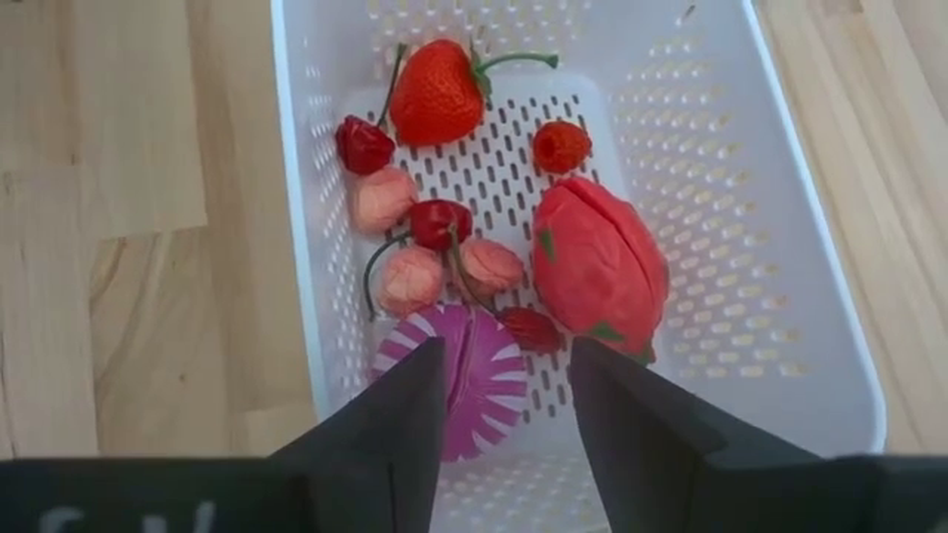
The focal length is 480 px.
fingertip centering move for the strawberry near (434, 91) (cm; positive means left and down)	[2, -6]
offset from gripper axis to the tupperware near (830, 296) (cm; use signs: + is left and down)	[-8, -1]
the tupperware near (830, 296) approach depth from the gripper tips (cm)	2
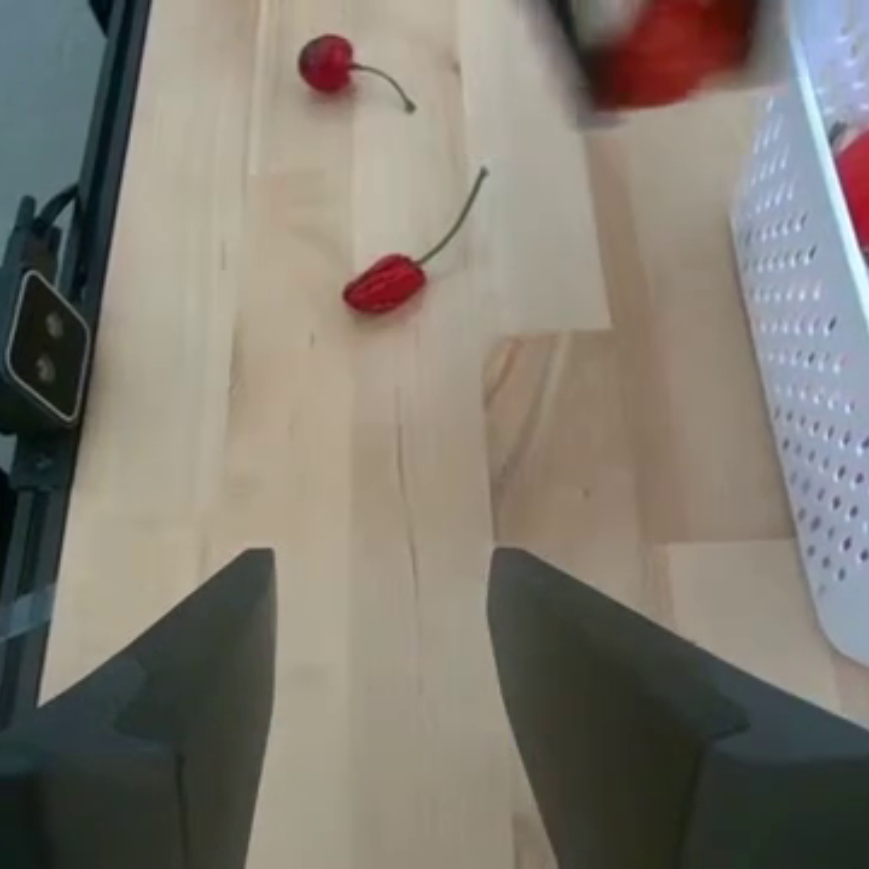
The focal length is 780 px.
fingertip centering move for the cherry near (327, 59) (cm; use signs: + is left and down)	[1, -9]
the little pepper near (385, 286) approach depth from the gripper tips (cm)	19
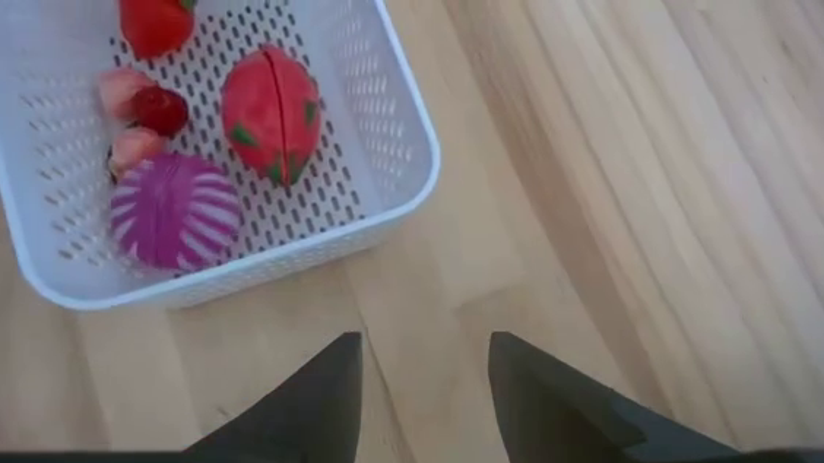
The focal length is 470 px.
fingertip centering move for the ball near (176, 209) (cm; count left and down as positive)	[10, -1]
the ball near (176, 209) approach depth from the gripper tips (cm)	10
